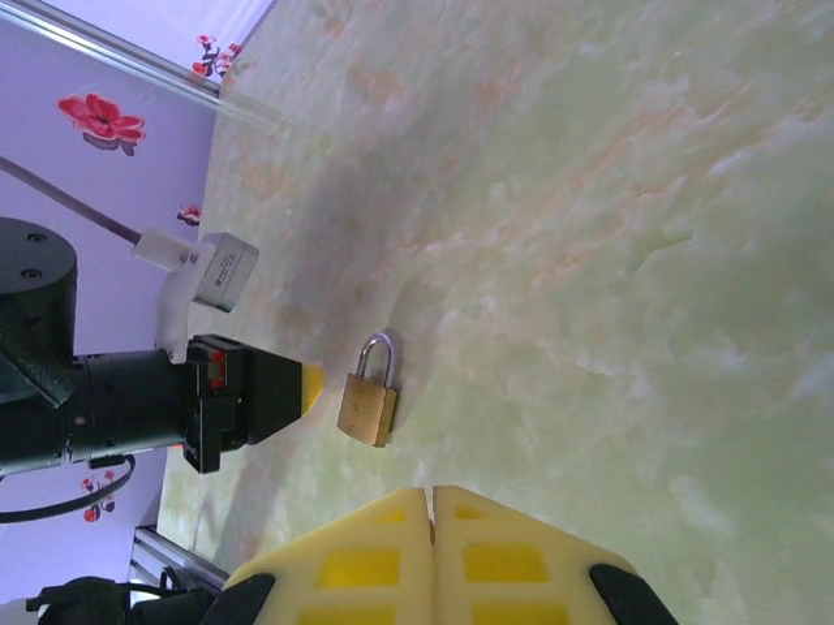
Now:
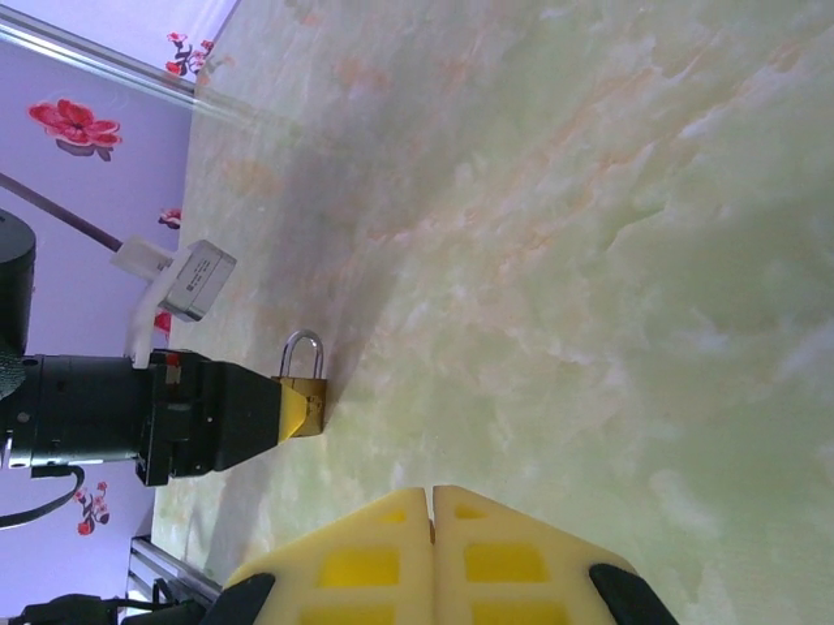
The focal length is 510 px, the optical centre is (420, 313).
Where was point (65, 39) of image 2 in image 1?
[96, 35]
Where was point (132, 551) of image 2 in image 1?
[135, 540]
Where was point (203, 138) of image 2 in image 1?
[228, 139]
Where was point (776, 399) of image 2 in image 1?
[790, 414]
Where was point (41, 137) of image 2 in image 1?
[68, 130]
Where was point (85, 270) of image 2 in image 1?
[103, 261]
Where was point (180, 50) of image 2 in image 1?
[208, 51]
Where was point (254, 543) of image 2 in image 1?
[269, 534]
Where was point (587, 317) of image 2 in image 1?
[614, 332]
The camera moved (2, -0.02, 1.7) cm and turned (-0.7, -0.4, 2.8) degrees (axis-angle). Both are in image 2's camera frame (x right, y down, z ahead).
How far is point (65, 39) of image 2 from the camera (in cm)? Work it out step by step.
In image 1: (96, 35)
Lens distortion: small
With the camera's turn undone = (96, 35) rotated by (0.7, 0.4, -2.8) degrees = (86, 44)
Disparity in x = 86 - 65 = 21 px
Pixels from centre = 86 - 420 = -334 px
Depth = (focal length · move right - pixels from centre · move ahead) / disparity = (510 · 2 - (-334) · 1.7) / 21 = (1020 - (-567.8)) / 21 = 1587.8 / 21 = 75.6 cm
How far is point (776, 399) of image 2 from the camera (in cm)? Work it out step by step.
In image 1: (790, 414)
Lens distortion: small
With the camera's turn undone = (790, 414) rotated by (0.7, 0.4, -2.8) degrees = (799, 390)
Disparity in x = 799 - 776 = 23 px
Pixels from centre = 799 - 420 = 379 px
Depth = (focal length · move right - pixels from centre · move ahead) / disparity = (510 · 2 - 379 · 1.7) / 23 = (1020 - 644.3) / 23 = 375.7 / 23 = 16.3 cm
